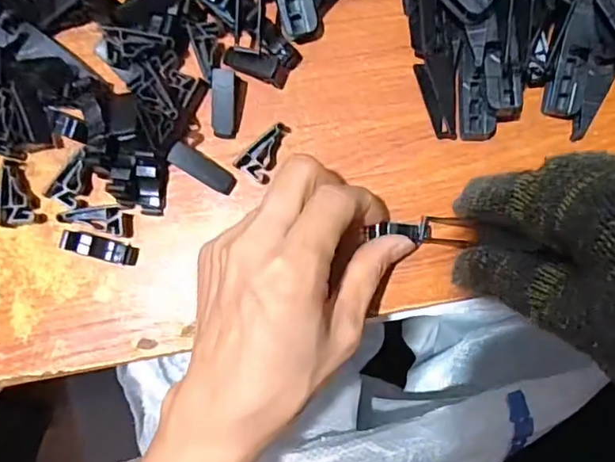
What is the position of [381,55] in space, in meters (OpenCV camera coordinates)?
(0.039, -0.087, 0.276)

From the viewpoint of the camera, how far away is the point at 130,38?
264mm

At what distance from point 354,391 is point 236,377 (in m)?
0.163

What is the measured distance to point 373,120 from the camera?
274 millimetres

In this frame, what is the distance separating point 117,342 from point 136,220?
0.058m

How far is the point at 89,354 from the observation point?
0.267m

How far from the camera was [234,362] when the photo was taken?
0.210 m

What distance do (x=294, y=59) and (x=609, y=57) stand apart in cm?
15.6

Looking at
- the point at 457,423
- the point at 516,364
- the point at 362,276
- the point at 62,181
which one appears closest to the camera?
the point at 362,276

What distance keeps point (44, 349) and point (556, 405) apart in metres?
0.278

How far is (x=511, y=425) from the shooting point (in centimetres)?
29.4

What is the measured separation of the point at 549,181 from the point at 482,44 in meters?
0.091

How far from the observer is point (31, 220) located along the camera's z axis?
270mm

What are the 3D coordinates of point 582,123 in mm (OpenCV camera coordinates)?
(137, -53, 255)

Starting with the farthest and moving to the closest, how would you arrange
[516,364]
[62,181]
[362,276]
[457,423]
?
1. [516,364]
2. [457,423]
3. [62,181]
4. [362,276]

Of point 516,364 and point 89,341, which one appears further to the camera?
point 516,364

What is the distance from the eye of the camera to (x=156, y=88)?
0.854 ft

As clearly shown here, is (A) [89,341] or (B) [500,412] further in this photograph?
(B) [500,412]

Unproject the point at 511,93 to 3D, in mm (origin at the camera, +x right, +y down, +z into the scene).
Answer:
(97, -64, 247)

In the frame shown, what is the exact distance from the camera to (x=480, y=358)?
1.289 feet

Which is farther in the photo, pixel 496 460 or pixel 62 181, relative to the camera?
pixel 496 460

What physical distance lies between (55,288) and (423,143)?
0.190 m

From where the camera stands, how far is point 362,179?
0.269 metres
